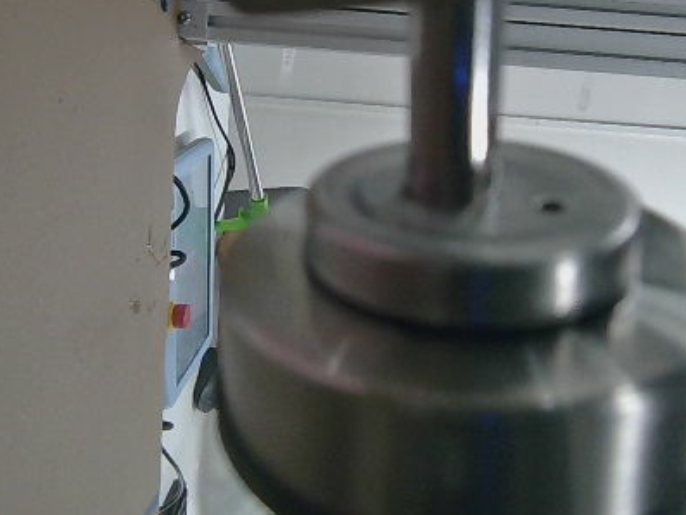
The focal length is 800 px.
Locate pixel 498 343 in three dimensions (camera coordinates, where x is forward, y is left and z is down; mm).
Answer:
(143, -28, 15)

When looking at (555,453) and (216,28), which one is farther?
(216,28)

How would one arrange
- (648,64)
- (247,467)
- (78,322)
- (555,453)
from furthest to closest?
(648,64)
(78,322)
(247,467)
(555,453)

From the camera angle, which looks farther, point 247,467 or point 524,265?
point 247,467

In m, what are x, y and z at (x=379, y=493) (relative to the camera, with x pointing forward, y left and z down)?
(0.141, -0.006, 0.041)

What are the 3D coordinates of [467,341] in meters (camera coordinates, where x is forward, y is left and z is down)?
(0.144, -0.022, 0.015)

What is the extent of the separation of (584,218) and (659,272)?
0.03m

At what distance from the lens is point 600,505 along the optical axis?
141mm

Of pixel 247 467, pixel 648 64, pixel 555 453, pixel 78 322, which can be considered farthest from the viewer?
pixel 648 64

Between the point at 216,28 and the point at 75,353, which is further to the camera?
the point at 216,28

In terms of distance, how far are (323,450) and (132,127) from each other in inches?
16.28

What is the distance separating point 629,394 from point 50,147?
33.5cm

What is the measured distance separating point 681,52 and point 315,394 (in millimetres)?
505

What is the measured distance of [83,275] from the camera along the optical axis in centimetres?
46.4

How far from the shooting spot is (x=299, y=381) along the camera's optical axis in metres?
0.14

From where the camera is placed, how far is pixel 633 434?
5.48 inches

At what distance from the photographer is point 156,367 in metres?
0.64

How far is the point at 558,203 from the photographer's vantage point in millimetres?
162

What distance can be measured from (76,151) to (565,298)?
348mm

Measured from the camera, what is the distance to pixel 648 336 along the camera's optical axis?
5.88 inches

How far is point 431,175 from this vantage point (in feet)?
0.52

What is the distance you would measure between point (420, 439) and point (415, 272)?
1.12 inches

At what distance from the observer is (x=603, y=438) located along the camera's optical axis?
5.38 inches
